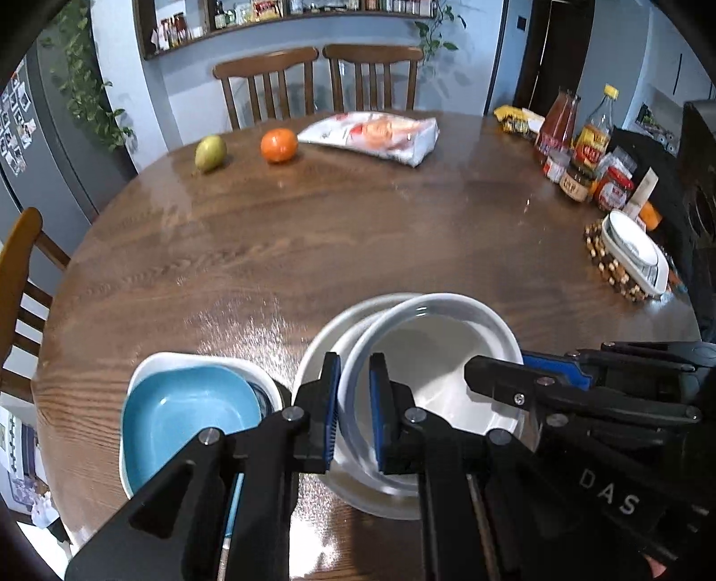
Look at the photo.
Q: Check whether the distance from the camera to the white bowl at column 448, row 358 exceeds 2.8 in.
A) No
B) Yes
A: B
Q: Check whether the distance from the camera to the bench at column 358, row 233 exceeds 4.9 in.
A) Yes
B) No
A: A
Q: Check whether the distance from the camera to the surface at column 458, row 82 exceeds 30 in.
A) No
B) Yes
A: B
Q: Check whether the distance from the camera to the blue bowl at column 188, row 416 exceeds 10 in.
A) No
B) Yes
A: A
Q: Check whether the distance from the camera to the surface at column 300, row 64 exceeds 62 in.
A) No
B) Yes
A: A
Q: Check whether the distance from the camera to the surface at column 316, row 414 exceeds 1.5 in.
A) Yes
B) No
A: A
